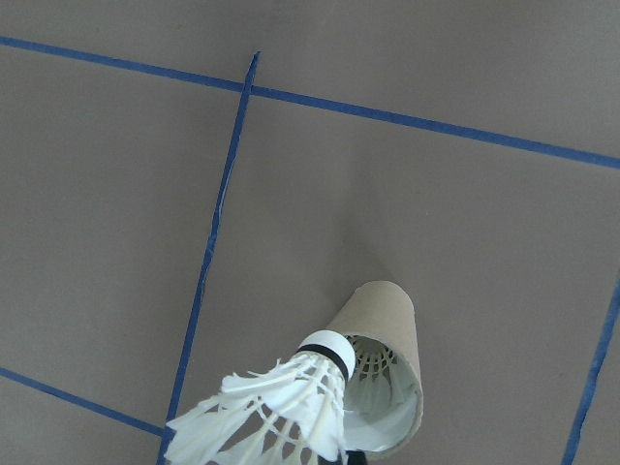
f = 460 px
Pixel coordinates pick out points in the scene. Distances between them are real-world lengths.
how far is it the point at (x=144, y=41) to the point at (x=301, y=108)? The segment joining the point at (x=144, y=41) and the point at (x=301, y=108) has a length of 0.192 metres.
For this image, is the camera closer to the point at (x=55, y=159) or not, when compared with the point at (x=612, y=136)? no
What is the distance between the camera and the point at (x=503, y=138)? The point at (x=503, y=138) appears at a camera distance of 0.411 metres.
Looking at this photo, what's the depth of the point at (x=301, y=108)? The distance between the lens and the point at (x=301, y=108) is 0.451 metres.
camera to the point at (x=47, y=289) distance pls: The z-distance from the camera to the point at (x=47, y=289) is 0.525 metres.
